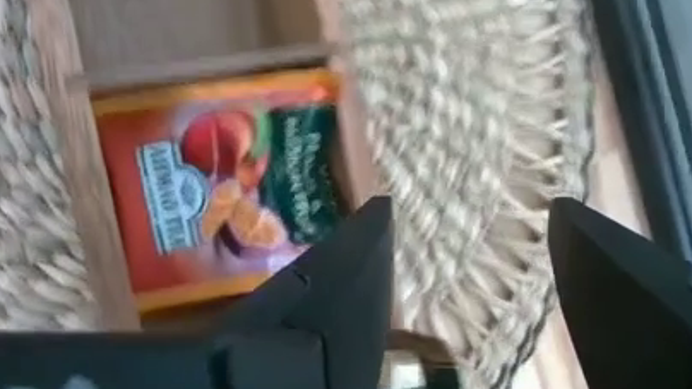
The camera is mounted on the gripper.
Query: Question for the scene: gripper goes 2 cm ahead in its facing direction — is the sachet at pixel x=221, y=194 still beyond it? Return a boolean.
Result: True
